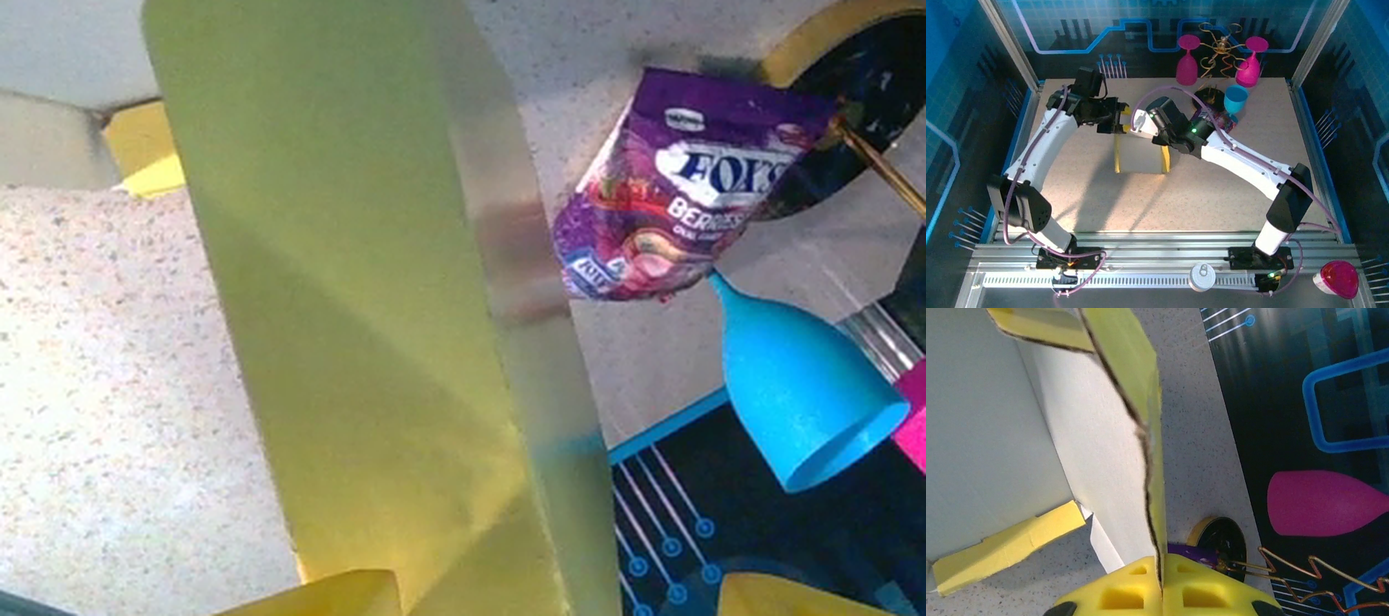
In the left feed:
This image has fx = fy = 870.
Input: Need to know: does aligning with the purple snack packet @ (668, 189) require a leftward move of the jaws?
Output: No
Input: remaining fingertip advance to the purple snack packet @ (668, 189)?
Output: Roughly 36 centimeters
